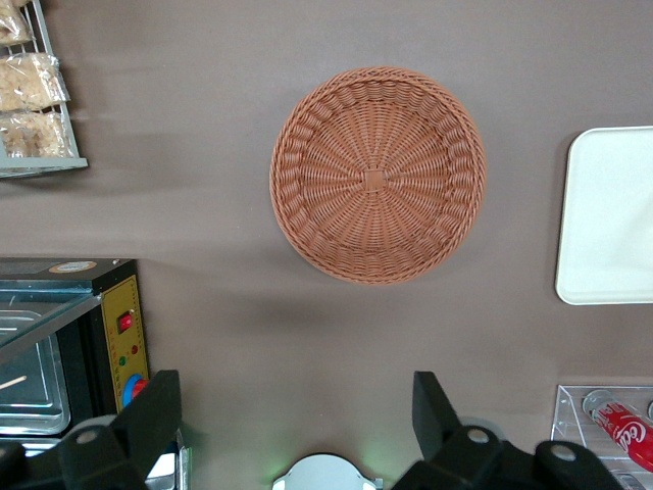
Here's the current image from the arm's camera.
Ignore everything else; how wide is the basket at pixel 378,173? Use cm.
I'd say 28.9cm.

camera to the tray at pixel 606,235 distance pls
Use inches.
Looks like 23.6in.

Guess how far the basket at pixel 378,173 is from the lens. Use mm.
Roughly 578mm.

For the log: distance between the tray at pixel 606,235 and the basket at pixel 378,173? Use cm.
Roughly 36.3cm.

